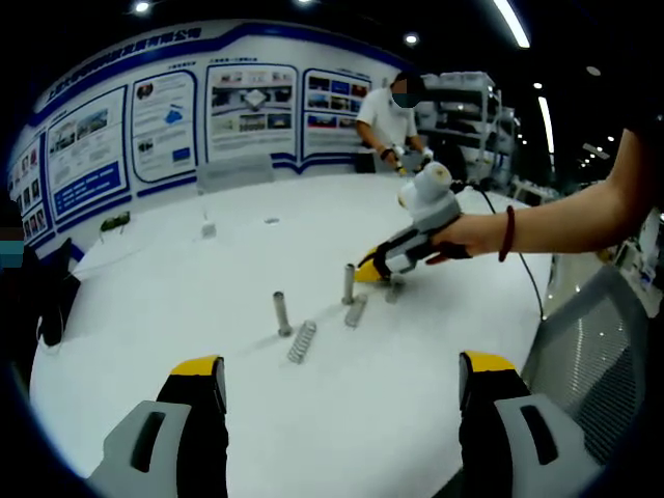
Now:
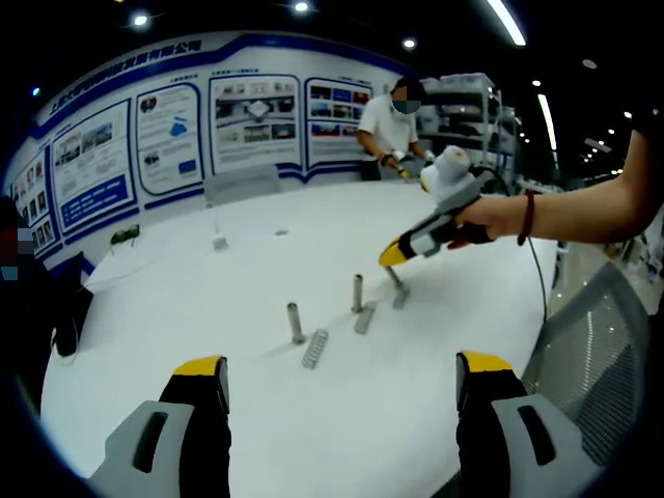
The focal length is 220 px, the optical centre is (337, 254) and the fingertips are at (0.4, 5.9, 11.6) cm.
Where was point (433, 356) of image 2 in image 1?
[427, 353]
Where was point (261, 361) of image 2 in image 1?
[248, 354]
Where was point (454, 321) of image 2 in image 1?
[449, 318]
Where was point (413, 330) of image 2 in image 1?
[406, 325]
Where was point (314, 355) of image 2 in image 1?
[301, 348]
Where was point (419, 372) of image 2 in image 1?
[413, 370]
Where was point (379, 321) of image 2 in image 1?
[370, 314]
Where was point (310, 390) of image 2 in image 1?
[301, 385]
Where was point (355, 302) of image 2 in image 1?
[346, 293]
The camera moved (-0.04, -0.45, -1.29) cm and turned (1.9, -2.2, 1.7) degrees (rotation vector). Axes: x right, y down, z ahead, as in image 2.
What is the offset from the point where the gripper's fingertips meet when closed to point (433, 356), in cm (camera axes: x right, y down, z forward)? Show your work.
Same point in image 1: (427, 353)
Lens distortion: too large to triangulate
Estimated depth ≈ 22.5 cm
Right of the camera ≈ 11.4 cm
Down from the camera ≈ 12.2 cm
Offset = (right, down, depth) − fingertips = (11.4, 12.2, 22.5) − (0.4, 5.9, 11.6) = (11.0, 6.3, 10.9) cm
Between the fingers? no
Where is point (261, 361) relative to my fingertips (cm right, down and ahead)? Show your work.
Same point in image 1: (248, 354)
Lens distortion: too large to triangulate
Estimated depth ≈ 22.6 cm
Right of the camera ≈ -8.9 cm
Down from the camera ≈ 12.6 cm
Offset = (right, down, depth) − fingertips = (-8.9, 12.6, 22.6) − (0.4, 5.9, 11.6) = (-9.3, 6.7, 11.0) cm
Between the fingers? no
